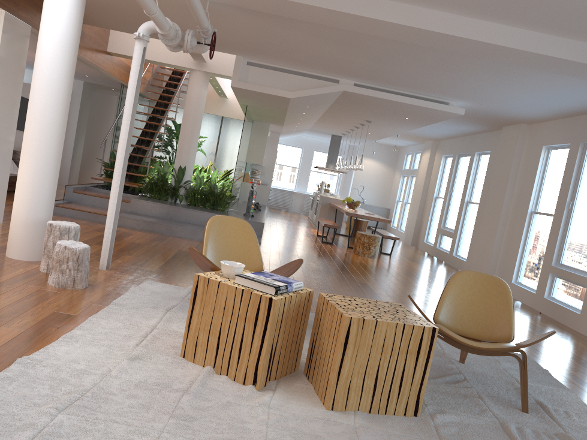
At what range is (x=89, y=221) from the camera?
296 inches

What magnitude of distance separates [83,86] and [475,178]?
8645 millimetres

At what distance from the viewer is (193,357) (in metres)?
3.07

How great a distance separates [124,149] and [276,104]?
14.0 ft

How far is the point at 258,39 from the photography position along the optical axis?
252 inches

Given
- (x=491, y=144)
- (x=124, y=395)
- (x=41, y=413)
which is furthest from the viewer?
(x=491, y=144)

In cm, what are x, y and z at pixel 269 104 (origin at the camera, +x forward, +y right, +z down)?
(878, -40, -192)

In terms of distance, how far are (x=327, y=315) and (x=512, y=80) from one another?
4326 mm

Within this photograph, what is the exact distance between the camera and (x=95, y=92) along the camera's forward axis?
13.0 m

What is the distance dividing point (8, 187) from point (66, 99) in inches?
200

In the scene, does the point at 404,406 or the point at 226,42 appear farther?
the point at 226,42

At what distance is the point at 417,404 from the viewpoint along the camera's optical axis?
2939 mm

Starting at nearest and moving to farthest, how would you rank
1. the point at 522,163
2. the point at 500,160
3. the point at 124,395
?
the point at 124,395
the point at 522,163
the point at 500,160

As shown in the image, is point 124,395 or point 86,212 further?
point 86,212

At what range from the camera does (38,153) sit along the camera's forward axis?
15.1 feet

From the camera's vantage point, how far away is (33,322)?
3.25 m

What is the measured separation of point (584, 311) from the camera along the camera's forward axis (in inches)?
248

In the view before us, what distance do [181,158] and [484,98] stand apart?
4.76 metres

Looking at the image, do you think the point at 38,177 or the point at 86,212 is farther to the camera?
the point at 86,212

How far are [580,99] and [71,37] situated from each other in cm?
558

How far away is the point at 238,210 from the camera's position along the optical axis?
9642mm

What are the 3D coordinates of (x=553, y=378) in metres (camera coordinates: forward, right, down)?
(4.19, 2.05, 1.25)

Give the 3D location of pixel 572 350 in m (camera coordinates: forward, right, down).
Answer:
(5.32, 2.79, 1.30)
